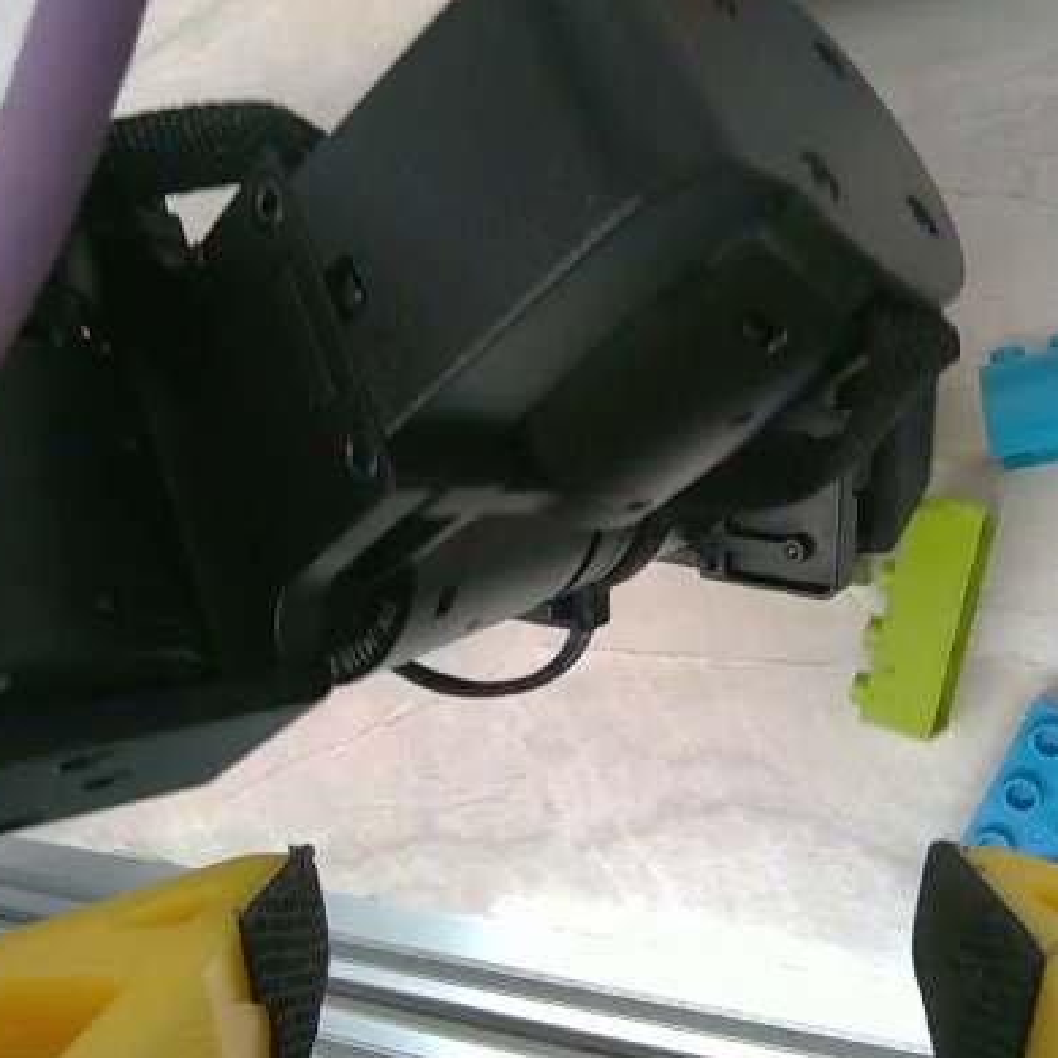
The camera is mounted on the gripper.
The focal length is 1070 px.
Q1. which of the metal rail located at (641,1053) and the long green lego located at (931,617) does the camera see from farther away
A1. The metal rail is the farther one.

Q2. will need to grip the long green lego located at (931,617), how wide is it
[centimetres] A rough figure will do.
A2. I'd put it at 3 centimetres.

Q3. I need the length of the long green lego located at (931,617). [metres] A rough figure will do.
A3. My estimate is 0.06 metres.

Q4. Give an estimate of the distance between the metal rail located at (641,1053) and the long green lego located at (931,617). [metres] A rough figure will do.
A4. roughly 0.17 metres

